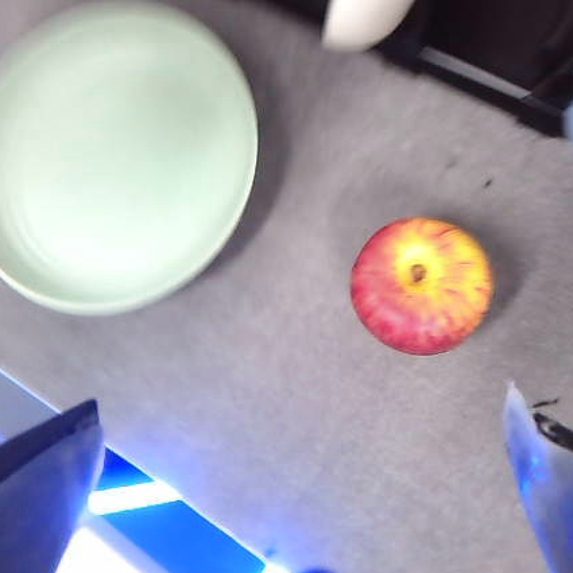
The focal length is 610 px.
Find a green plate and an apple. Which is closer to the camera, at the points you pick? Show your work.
Green plate: pixel (107, 166), depth ≈ 39.2 cm
Apple: pixel (422, 275), depth ≈ 30.1 cm
Compare the depths: 30.1 < 39.2
Closer: apple
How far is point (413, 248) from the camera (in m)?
0.301
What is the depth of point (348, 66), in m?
0.381
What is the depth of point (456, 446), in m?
0.341
